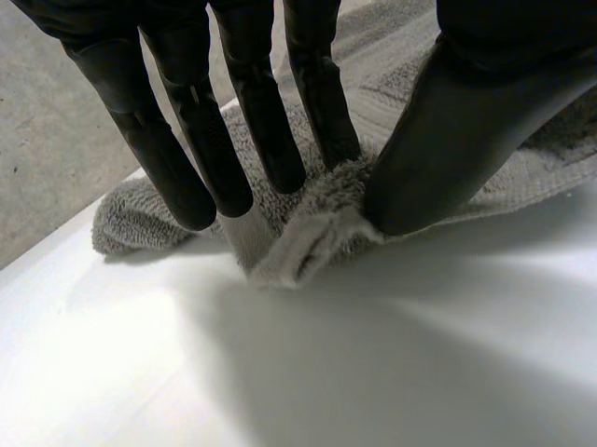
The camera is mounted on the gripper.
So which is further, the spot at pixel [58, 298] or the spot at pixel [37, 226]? The spot at pixel [37, 226].
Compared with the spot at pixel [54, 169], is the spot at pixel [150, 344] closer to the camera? Yes.
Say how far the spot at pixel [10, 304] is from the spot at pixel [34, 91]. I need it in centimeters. 35.1 centimeters.
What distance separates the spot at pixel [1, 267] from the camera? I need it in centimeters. 52.8 centimeters.
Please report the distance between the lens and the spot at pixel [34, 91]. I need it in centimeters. 52.4 centimeters.
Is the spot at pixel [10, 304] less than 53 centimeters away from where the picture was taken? Yes.
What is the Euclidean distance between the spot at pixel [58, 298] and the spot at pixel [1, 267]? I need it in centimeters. 36.6 centimeters.
